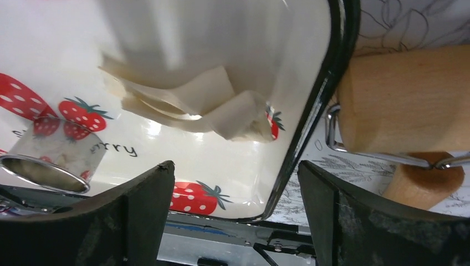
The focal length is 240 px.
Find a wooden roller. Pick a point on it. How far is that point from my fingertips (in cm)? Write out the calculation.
Where the fingertips would meet: at (235, 165), depth ~ 14.9 cm
Wooden roller: at (403, 90), depth ~ 8.2 cm
Forward = object depth - fingertip depth = 8.2 - 14.9 = -6.7 cm
Right of the fingertips ~ 5.9 cm
Down from the fingertips ~ -3.4 cm
Distance = sqrt(forward**2 + right**2 + down**2) = sqrt((-6.7)**2 + 5.9**2 + (-3.4)**2) = 9.6 cm
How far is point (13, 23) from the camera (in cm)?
11.4
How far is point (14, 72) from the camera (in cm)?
14.2
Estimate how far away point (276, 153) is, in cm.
17.1
